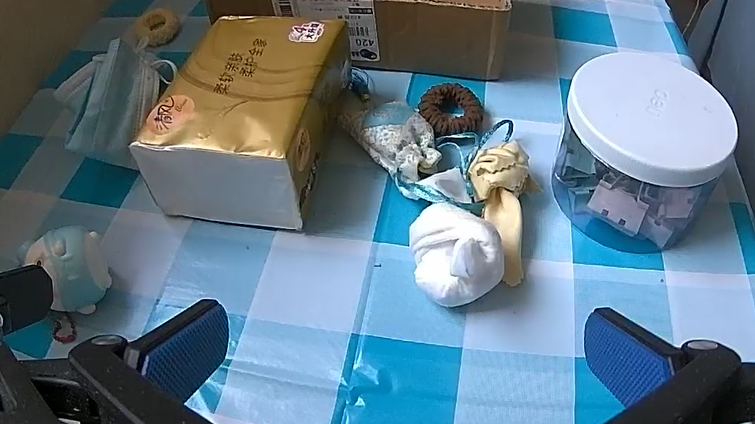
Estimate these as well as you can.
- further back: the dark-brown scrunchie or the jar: dark-brown scrunchie
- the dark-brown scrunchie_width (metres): 0.04
